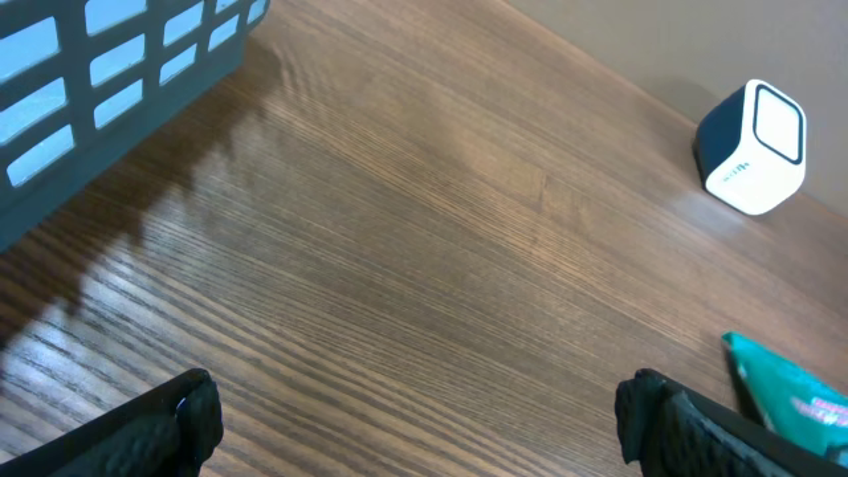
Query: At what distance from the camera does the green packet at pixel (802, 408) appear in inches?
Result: 11.6 inches.
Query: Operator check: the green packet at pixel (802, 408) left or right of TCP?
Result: Right!
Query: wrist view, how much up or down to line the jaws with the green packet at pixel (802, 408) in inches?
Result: You need 6.4 inches down.
